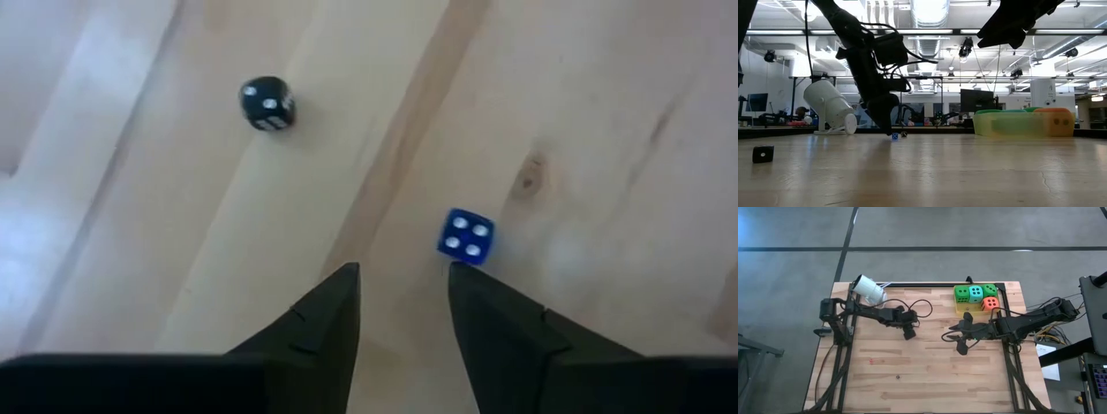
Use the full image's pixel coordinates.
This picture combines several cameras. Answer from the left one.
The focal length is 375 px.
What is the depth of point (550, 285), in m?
0.112
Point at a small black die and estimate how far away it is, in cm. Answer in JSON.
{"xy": [267, 103], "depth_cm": 11.7}
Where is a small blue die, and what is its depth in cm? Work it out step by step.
Position in the image: (466, 235)
Edges: (443, 229), (490, 245)
Span in pixels = √((490 - 443)² + (245 - 229)²) = 50 px
Actual span ≈ 1.4 cm
Depth = focal length × actual span / span in pixels = 375 × 1.4 / 50 = 10.5 cm
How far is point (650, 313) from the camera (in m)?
0.107
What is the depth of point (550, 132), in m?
0.116
